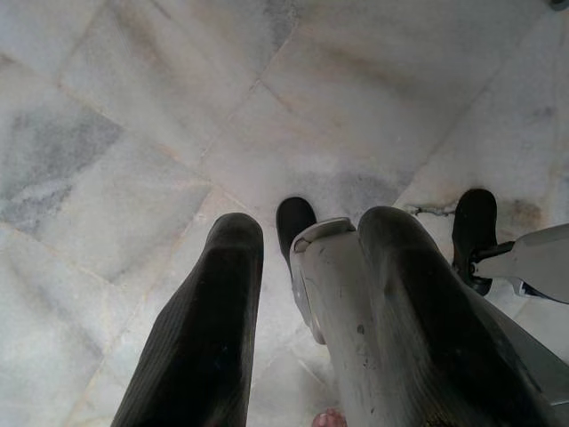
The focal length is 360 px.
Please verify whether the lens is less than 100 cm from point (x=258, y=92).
yep

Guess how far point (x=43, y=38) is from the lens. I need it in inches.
23.1

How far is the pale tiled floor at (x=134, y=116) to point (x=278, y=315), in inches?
16.4

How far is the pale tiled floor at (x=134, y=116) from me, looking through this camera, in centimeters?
60.2

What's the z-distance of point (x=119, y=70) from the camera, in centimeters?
59.3

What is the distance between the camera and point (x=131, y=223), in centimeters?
62.0

